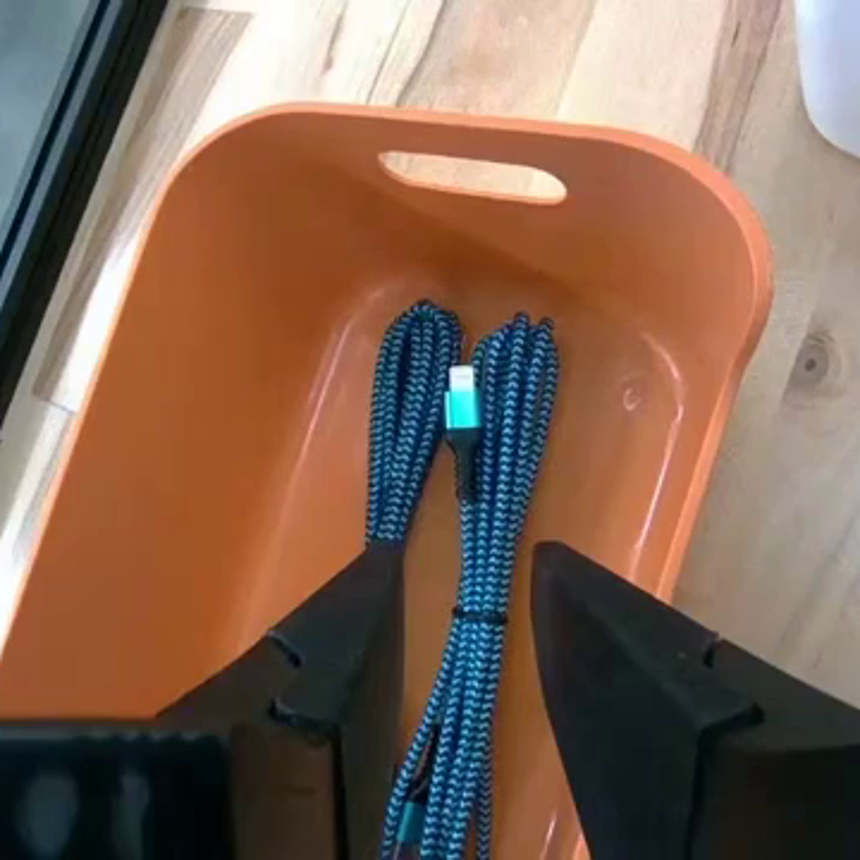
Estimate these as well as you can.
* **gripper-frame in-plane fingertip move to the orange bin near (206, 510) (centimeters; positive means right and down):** -6.6, 4.5
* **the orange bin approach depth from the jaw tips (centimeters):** 11.5
